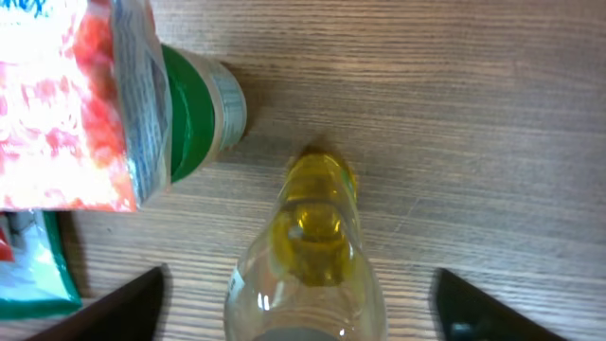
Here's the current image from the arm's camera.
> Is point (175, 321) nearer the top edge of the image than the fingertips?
No.
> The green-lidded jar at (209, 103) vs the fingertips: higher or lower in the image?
The green-lidded jar at (209, 103) is higher in the image.
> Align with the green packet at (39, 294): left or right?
Pretty sure it's left.
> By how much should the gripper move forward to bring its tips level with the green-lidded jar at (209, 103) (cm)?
Approximately 6.2 cm.
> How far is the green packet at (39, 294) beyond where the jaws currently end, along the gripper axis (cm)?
Roughly 10.5 cm.
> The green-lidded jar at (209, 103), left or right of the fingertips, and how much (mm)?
Around 40 mm left.
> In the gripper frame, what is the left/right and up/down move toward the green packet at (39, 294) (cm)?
It's 20.7 cm left and 11.9 cm down in the gripper's frame.
